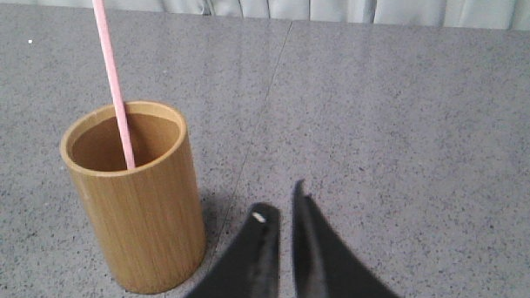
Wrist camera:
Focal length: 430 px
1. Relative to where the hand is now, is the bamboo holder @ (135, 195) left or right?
Left
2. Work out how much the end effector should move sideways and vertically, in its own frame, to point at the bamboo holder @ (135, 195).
9 centimetres left, 7 centimetres down
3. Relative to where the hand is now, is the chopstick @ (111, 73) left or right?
Left
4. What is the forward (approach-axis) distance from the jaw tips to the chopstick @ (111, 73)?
About 20 centimetres
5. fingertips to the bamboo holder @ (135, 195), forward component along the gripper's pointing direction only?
About 14 centimetres
